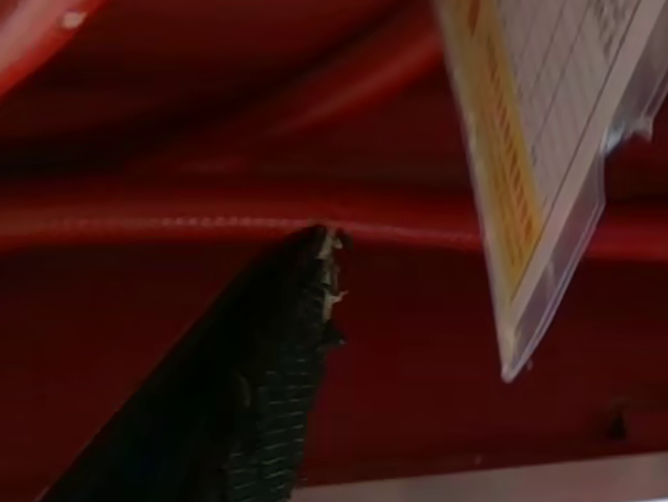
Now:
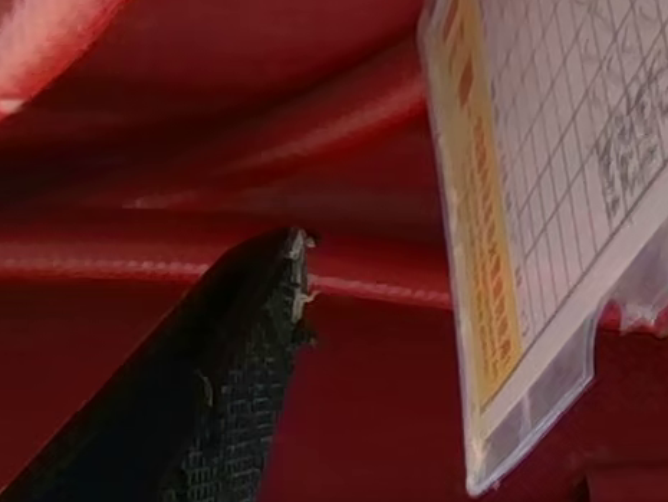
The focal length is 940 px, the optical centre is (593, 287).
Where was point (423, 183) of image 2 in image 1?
[443, 137]
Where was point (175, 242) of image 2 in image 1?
[225, 200]
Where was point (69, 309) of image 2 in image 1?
[123, 284]
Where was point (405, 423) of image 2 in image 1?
[444, 370]
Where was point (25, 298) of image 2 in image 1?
[82, 275]
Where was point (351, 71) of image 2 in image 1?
[368, 32]
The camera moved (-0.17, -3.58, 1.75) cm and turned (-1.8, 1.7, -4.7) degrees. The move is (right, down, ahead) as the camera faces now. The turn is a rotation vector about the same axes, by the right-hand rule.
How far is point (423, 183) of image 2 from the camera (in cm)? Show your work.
Same point in image 1: (443, 137)
Lens distortion: small
With the camera's turn undone = (443, 137) rotated by (1.8, -1.7, 4.7) degrees = (428, 93)
Shift in y = 93 - 183 = -90 px
Pixels from centre = 93 - 287 = -194 px
Depth = (focal length * move down - pixels from centre * move ahead) / shift = (940 * (-3.58) - (-194) * 1.75) / (-90) = (-3365.2 - (-339.5)) / (-90) = -3025.7 / (-90) = 33.6 cm
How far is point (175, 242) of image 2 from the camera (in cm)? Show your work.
Same point in image 1: (225, 200)
Lens distortion: small
With the camera's turn undone = (225, 200) rotated by (1.8, -1.7, 4.7) degrees = (201, 137)
Shift in y = 137 - 242 = -105 px
Pixels from centre = 137 - 287 = -150 px
Depth = (focal length * move down - pixels from centre * move ahead) / shift = (940 * (-3.58) - (-150) * 1.75) / (-105) = (-3365.2 - (-262.5)) / (-105) = -3102.7 / (-105) = 29.5 cm
